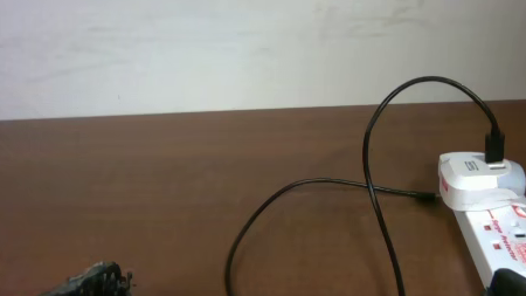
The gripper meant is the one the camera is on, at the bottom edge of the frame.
Operator: Distance from the jaw tips to the white adapter near (511, 240) along the approach axis?
Robot: About 17.3 centimeters.
Operator: Relative to my fingertips, how far to the side is the white adapter near (511, 240)?
Robot: Right by 16.1 centimeters.
